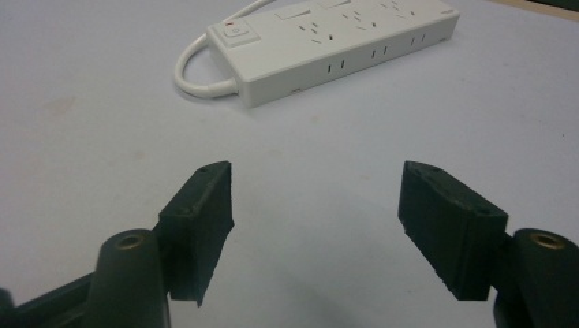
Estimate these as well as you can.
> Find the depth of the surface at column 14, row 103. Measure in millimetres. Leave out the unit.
221
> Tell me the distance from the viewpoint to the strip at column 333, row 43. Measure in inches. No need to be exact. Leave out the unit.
9
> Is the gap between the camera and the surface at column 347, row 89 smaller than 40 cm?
Yes.
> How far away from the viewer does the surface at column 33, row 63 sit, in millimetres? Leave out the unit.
252
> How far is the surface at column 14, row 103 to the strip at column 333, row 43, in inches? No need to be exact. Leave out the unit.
10
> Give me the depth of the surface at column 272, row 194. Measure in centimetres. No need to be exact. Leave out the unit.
17
